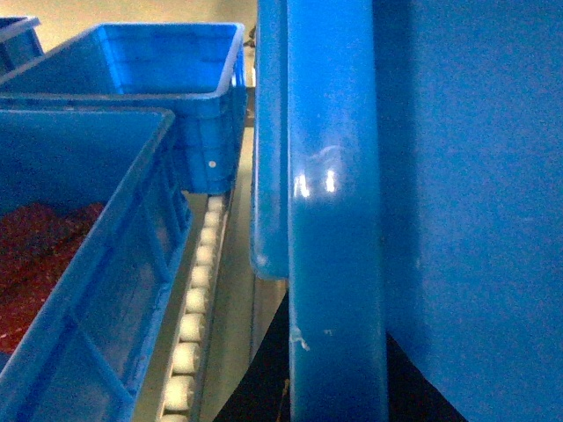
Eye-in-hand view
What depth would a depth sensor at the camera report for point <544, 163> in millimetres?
219 mm

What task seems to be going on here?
Probably handling items in blue bins

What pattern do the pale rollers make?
They form a straight, evenly spaced line, like a string of beads.

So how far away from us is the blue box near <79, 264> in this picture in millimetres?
237 mm

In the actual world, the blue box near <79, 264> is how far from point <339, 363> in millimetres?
229 mm

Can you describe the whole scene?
Several blue plastic bins stand around a narrow gap, with a large blue surface very close to the camera filling the right side. A row of pale rollers runs along the gap, and something dark red lies in the bin on the left. Dark gripper parts show at the bottom edge.

